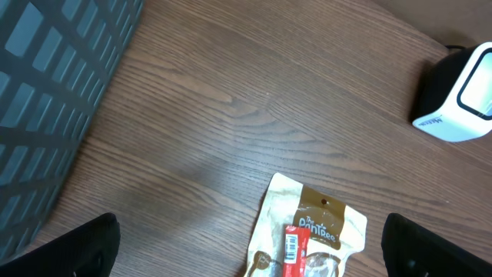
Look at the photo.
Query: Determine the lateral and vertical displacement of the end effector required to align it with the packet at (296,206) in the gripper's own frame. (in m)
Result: right: 0.064 metres, down: 0.149 metres
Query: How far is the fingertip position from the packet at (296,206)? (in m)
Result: 0.244 metres
